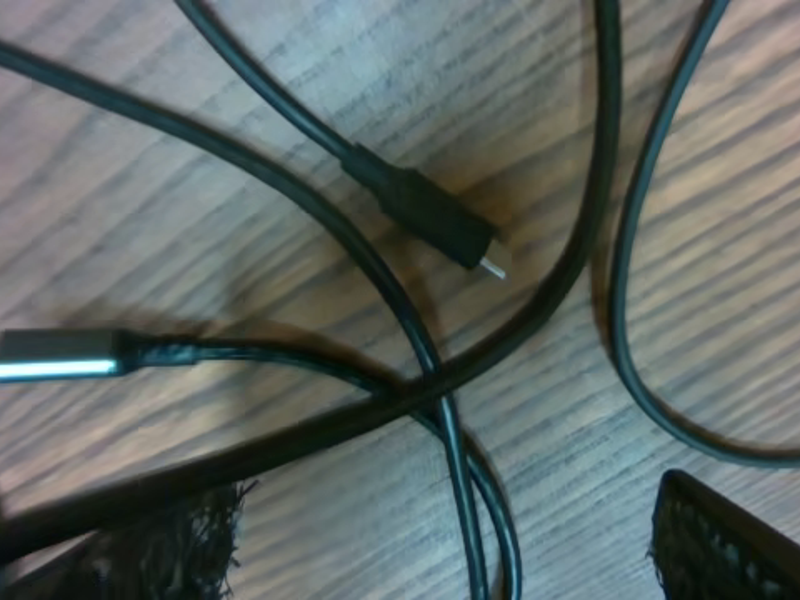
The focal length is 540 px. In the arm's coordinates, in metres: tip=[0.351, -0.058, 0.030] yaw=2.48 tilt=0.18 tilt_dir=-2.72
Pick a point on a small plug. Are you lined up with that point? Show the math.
Small plug: at (430, 214)
Spot straight below the gripper: (440, 405)
Error right in the picture ≈ -0.002 m
Error up in the picture ≈ 0.045 m
Picture right, in the arm's axes = (cos(yaw), sin(yaw)) = (cos(2.48), sin(2.48)) = (-0.789, 0.614)
Picture up, in the arm's axes = (-sin(yaw), cos(yaw)) = (-0.614, -0.789)
Move = error right × picture right + error up × picture up = -0.002 × (-0.789, 0.614) + 0.045 × (-0.614, -0.789) = (-0.026, -0.037) m
Target = tip + move = (0.351, -0.058) + (-0.026, -0.037) = (0.325, -0.095) m
Length of the move = √((-0.026)² + (-0.037)²) = 0.045 m
Lined up (within 0.02 m)? 0.045 ≥ 0.02, so no
